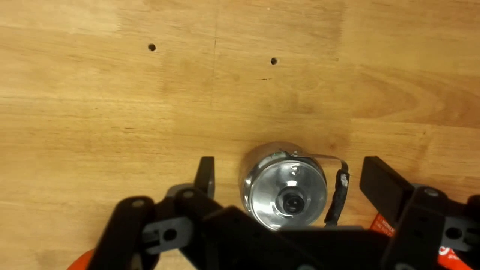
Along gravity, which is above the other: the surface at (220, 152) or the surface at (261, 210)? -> surface at (261, 210)
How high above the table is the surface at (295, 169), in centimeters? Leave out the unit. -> 7.3
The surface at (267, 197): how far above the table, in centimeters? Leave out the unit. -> 7.3
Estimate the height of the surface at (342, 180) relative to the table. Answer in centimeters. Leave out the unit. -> 6.6
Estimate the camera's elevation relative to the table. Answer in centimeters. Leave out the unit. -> 37.4
